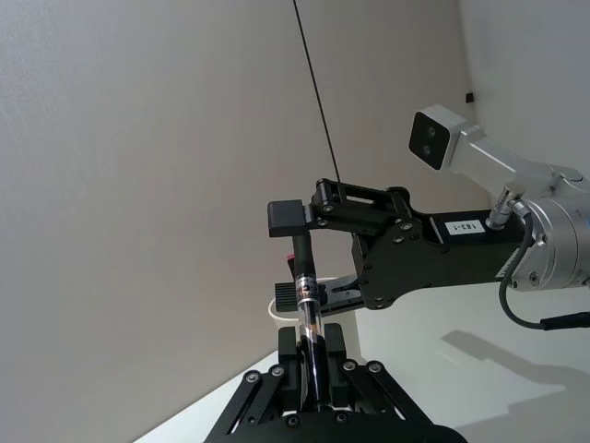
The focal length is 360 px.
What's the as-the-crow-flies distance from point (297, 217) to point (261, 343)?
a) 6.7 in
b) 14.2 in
b
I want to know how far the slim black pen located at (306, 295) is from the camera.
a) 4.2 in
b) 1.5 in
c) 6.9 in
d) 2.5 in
c
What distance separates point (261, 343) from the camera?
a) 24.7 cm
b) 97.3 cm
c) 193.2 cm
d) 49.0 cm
d
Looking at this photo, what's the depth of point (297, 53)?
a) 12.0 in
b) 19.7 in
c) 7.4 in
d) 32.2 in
b
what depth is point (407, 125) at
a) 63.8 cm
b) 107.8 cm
a
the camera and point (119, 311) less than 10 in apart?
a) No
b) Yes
a
